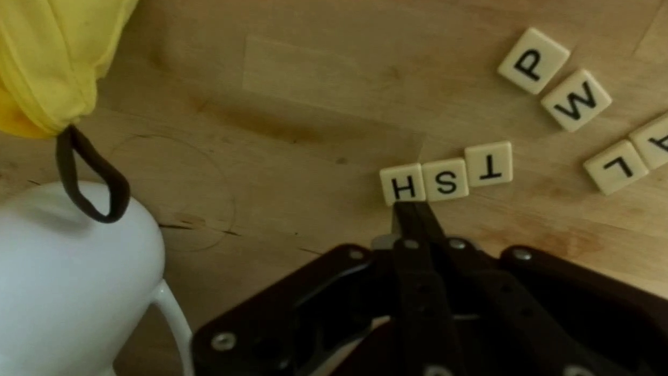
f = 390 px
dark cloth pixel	no dark cloth in view
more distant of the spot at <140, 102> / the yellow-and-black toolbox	not in view
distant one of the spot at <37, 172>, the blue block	blue block not found
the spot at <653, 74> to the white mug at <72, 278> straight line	9 inches
